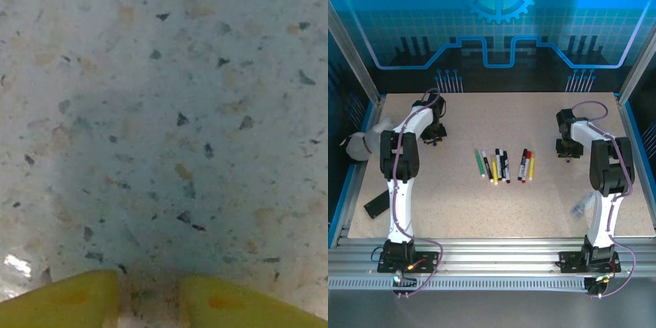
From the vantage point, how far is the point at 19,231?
95 millimetres

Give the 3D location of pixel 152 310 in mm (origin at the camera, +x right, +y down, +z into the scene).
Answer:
(-2, 26, 98)

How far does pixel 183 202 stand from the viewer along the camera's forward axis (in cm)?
9.0

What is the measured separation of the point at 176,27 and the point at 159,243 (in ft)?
0.12

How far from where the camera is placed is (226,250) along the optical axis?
0.09 meters

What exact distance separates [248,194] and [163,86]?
2.3cm

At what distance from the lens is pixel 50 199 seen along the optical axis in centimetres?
9.2

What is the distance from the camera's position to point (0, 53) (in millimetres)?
83

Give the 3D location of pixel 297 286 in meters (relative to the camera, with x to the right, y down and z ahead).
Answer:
(0.023, 0.021, 0.093)

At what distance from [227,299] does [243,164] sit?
21 mm

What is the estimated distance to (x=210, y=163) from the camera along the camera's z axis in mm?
87

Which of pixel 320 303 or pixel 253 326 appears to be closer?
pixel 253 326

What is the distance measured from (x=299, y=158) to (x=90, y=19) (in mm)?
40

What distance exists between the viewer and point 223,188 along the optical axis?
0.289 ft

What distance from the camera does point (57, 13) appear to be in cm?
8.0

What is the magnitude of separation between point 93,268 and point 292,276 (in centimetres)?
3.5

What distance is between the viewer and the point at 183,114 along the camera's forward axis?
8.4 cm

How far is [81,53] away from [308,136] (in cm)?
3.8

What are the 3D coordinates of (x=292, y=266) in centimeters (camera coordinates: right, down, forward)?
(2.2, 1.7, 9.2)
